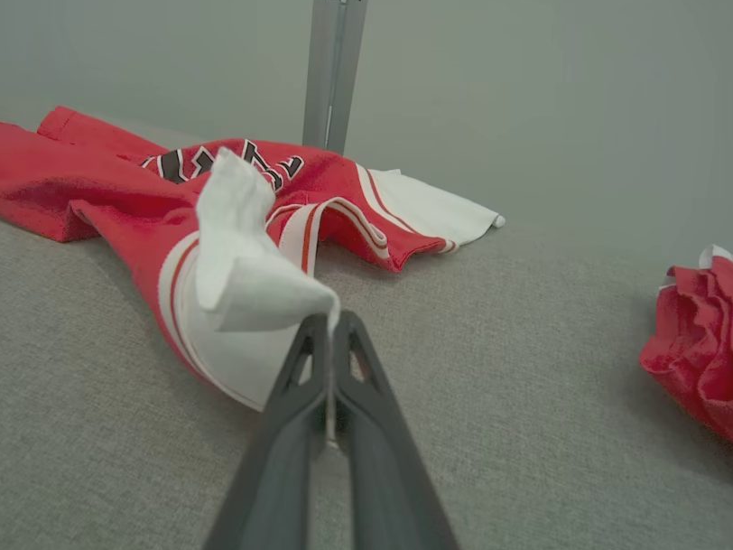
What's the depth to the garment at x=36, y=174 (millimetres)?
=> 255 mm, roughly.
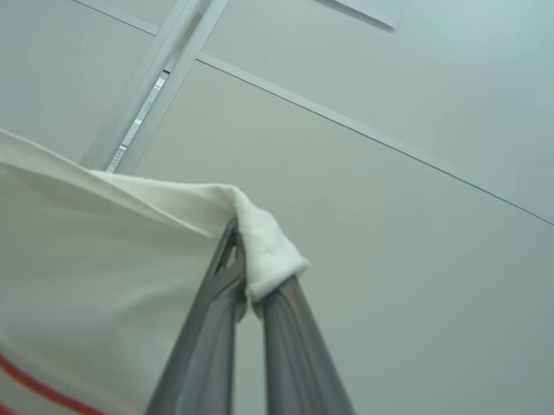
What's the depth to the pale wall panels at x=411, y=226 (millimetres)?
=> 659 mm, roughly.
